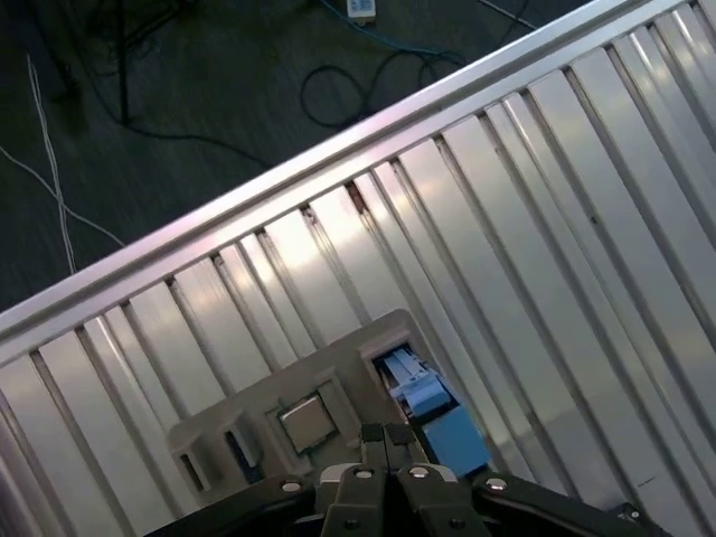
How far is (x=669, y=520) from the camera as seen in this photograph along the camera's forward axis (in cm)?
34.7

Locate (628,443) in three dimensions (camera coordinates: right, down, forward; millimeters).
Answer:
(217, 135, 349)

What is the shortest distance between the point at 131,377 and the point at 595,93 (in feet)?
1.43

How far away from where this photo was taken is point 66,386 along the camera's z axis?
1.126ft

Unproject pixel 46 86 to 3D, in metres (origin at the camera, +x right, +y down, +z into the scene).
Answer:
(-0.800, -0.484, 1.137)

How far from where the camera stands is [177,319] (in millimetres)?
346

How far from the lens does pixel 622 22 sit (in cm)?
35.6

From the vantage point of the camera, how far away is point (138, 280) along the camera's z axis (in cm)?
34.5

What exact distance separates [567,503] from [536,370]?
0.27m

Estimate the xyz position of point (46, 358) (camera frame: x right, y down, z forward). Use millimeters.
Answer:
(-242, 66, 343)

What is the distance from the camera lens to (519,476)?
34.7 centimetres

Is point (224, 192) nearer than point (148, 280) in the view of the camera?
No

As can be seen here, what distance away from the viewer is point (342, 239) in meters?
0.35

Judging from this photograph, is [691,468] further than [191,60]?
No

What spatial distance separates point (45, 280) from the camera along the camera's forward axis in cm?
117.1

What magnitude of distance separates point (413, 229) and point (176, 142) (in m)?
1.03

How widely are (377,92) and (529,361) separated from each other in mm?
1018

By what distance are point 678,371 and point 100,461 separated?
463 mm

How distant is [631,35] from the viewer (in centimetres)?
35.8

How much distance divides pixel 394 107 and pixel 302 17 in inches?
40.38

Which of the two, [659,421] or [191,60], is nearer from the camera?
[659,421]
